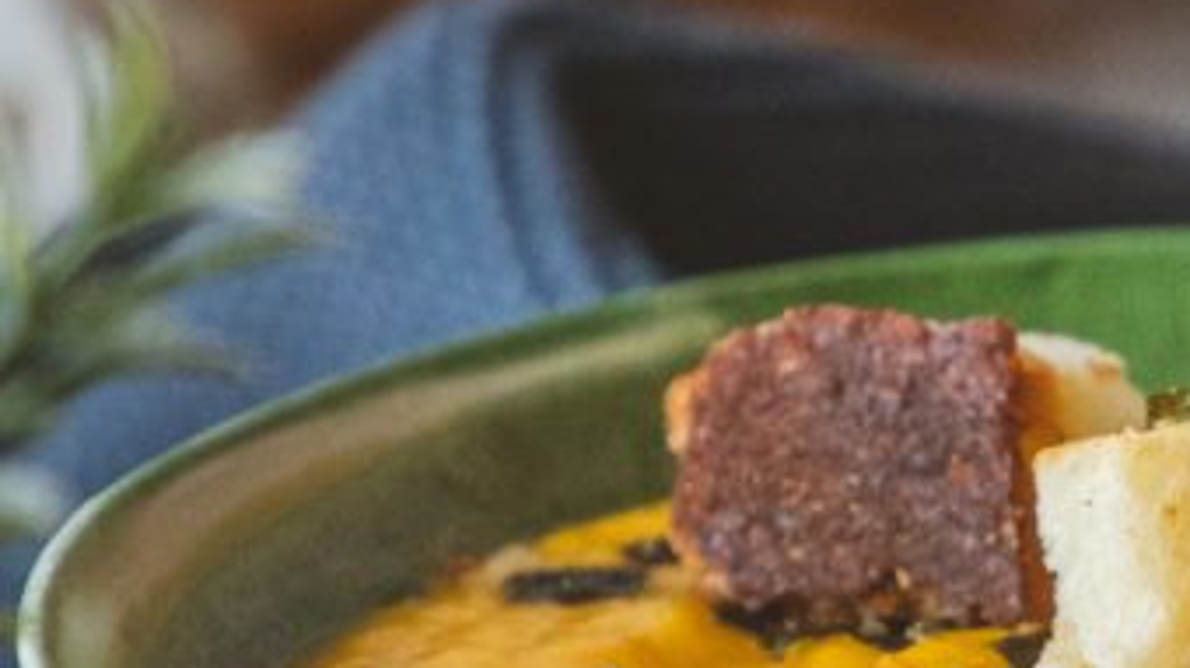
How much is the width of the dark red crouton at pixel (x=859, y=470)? roughly 1.0 in
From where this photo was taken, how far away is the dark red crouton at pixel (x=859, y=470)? About 20.9 in from the camera.
